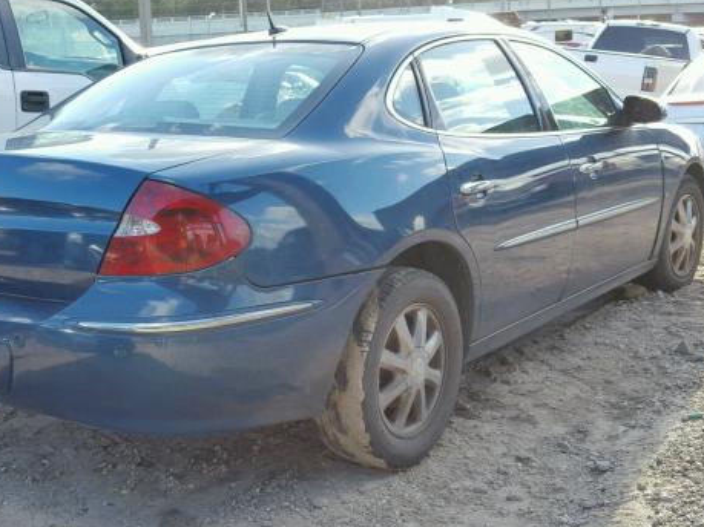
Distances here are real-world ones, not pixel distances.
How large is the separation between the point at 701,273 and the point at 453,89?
3122 mm

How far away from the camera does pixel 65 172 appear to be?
9.63 ft

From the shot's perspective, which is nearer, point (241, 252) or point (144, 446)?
point (241, 252)

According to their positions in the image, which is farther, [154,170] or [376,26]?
[376,26]

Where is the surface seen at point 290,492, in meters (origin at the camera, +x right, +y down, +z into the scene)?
(-0.20, 0.76, 3.34)

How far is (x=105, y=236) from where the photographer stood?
283 centimetres

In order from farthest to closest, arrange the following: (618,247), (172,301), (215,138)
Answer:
(618,247)
(215,138)
(172,301)

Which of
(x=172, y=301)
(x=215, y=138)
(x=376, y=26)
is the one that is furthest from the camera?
(x=376, y=26)

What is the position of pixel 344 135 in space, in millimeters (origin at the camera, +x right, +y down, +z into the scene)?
(-26, -428, 3347)

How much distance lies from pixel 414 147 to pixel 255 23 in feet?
210

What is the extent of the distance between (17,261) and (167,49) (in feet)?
5.38

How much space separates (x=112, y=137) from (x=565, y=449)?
6.49 ft

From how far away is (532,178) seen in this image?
4080mm

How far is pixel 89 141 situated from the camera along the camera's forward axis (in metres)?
3.30

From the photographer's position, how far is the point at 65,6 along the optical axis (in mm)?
6499

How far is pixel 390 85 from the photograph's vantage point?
364 cm

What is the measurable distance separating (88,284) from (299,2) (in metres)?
77.7

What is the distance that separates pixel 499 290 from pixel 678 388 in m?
0.99

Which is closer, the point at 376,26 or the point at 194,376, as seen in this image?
the point at 194,376

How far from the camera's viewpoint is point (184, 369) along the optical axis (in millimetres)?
2823

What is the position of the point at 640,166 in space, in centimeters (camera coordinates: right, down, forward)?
(143, -48, 506)

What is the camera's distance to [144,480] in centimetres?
343

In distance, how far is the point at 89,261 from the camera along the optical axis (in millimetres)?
2852
